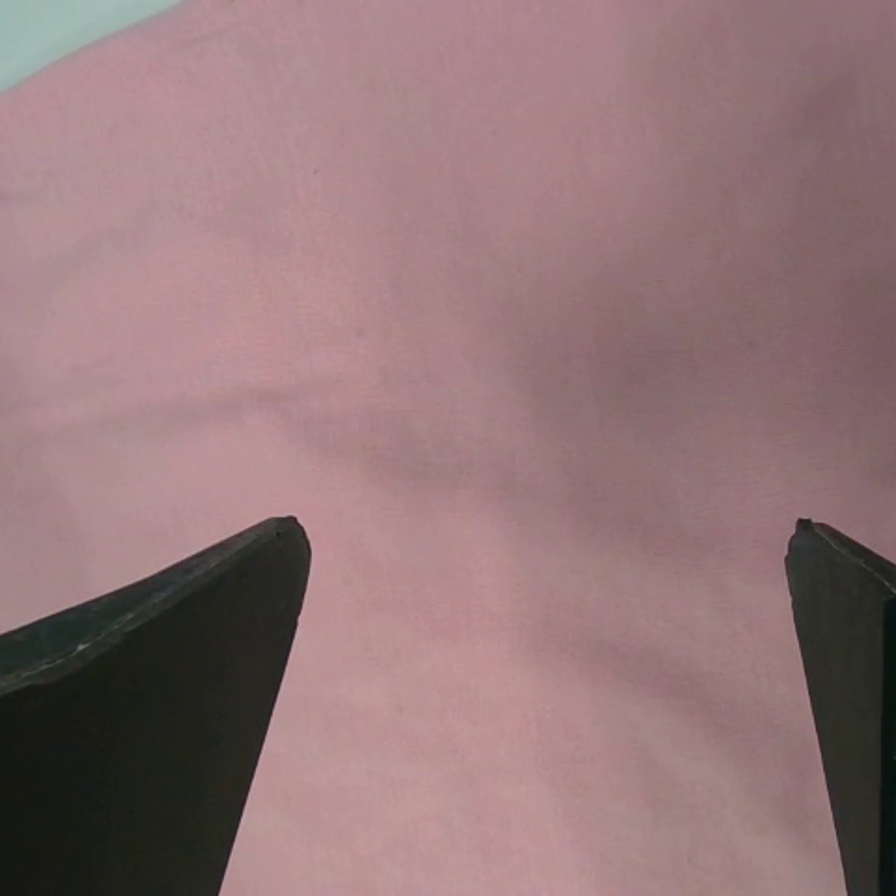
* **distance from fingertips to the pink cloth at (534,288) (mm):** 69
